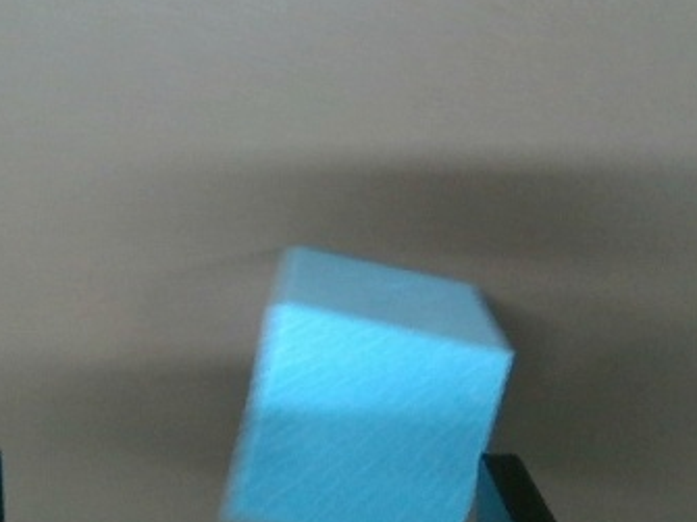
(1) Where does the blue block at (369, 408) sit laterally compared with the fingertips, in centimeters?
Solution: 2.8 centimeters right.
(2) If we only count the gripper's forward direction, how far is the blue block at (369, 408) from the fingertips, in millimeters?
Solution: 21 millimeters.
